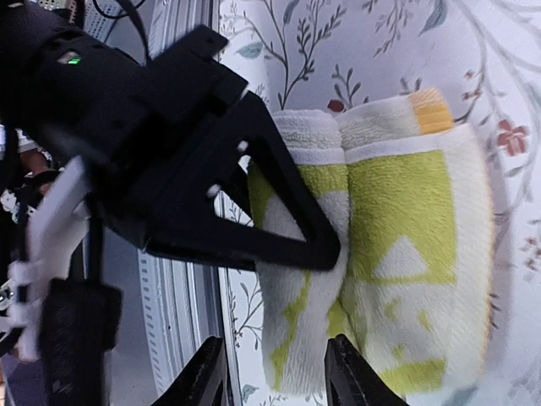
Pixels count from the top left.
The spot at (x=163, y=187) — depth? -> 0.081 metres
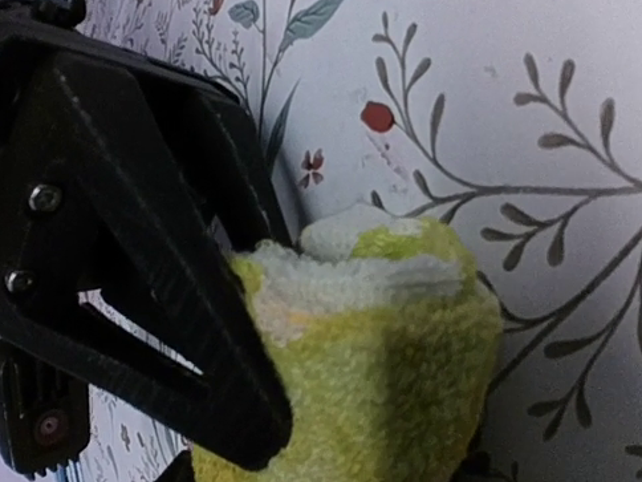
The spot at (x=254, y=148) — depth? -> 0.107 metres
